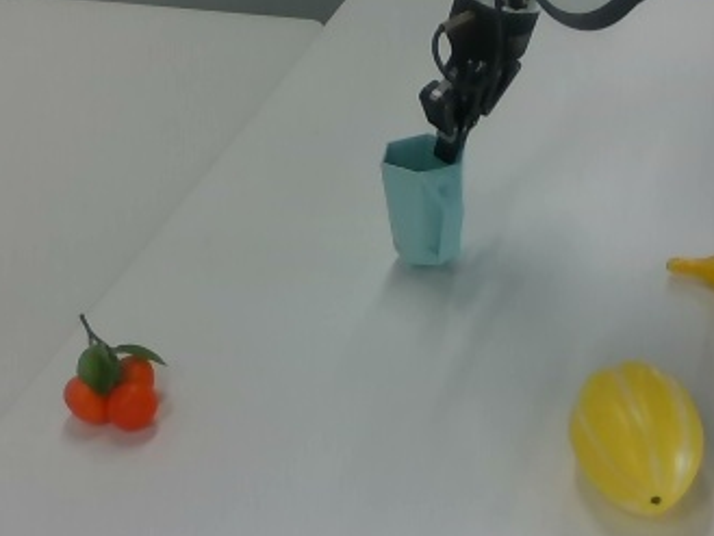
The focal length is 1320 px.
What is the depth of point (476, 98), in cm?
119.1
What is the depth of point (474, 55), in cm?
114.3
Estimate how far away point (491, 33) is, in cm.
112.5
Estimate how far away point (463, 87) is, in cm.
117.1
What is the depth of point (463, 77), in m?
1.158
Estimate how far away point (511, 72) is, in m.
1.227
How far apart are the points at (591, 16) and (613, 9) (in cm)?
1.6
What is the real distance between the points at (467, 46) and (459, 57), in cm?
1.4
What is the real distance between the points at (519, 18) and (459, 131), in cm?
13.2
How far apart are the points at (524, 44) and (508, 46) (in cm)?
1.8
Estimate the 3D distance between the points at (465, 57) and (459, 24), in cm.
2.9
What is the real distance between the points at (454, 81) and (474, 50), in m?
0.034
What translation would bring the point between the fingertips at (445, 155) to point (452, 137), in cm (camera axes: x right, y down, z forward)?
0.3, -1.2, -3.0
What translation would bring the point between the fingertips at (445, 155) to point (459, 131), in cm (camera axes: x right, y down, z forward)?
0.7, -1.7, -4.2
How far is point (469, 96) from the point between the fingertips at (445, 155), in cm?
8.6
